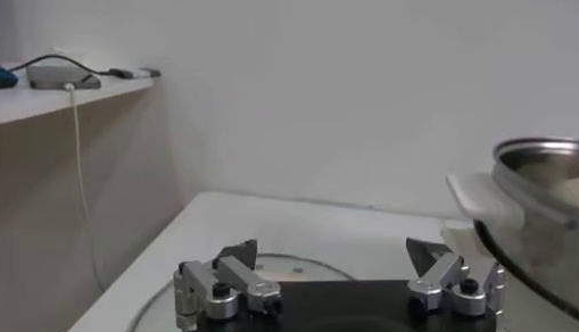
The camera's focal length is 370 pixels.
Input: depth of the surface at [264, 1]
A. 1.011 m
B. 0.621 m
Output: B. 0.621 m
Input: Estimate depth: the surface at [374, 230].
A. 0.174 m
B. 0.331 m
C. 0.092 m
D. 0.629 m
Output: D. 0.629 m
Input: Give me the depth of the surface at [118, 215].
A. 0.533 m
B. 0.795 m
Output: B. 0.795 m
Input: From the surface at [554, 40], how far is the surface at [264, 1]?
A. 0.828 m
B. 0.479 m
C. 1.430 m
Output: B. 0.479 m
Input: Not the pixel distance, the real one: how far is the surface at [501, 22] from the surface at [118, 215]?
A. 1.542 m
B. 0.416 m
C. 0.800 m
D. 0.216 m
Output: C. 0.800 m
